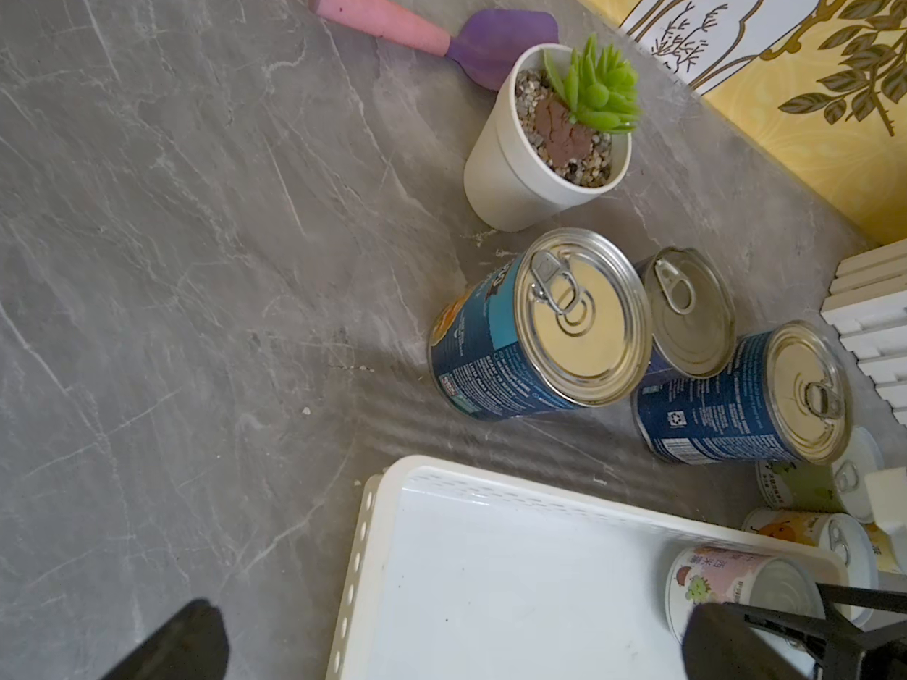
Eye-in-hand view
In the image, to point at the white pot at pixel (517, 193), up or down for the end effector? Format: JSON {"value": "up"}
Forward distance along the approach axis, fingertips to the white pot at pixel (517, 193)? In millimetres, please. Format: JSON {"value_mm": 259}
Measure the sideways offset of the dark-labelled can at pixel (541, 344) from the jaws. In millimetres, please. Format: JSON Use signs: + is right. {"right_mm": 46}
left or right of the gripper, the white pot at pixel (517, 193)? Format: JSON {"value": "right"}
Moving forward 90 mm along where it's aimed, does the hand stay short of the dark-labelled can at pixel (541, 344)? Format: JSON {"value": true}
